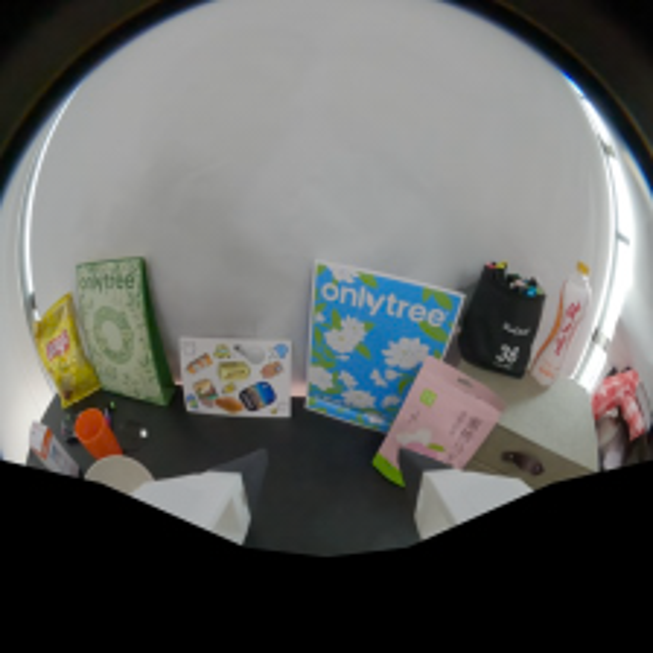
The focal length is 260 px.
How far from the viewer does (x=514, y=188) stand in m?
0.308

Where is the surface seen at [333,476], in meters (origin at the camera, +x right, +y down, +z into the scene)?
(0.011, 0.238, 0.360)

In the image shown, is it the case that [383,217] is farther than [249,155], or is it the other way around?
[383,217]

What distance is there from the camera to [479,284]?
1.151ft

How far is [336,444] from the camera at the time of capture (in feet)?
1.367

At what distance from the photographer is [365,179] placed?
30.6cm

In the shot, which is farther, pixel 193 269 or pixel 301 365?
pixel 301 365

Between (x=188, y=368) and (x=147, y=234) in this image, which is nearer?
(x=147, y=234)

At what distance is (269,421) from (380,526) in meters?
0.273

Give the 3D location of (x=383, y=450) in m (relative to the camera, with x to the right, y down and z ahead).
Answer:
(0.089, 0.192, 0.361)

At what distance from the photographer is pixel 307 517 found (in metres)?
0.293

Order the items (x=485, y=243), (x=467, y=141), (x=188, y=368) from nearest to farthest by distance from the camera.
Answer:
(x=467, y=141) → (x=485, y=243) → (x=188, y=368)

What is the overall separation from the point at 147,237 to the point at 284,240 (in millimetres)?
225

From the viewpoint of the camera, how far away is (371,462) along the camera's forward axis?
1.273ft

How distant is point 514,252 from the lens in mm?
377

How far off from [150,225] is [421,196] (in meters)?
0.415

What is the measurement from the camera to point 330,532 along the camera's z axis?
0.899 ft

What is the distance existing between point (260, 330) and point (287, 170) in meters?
0.258

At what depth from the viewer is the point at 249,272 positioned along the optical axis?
363 mm

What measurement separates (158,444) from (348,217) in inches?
19.42

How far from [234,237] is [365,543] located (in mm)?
478

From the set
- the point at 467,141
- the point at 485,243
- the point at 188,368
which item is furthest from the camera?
the point at 188,368

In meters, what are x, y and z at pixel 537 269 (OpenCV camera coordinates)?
(0.463, -0.129, 0.399)
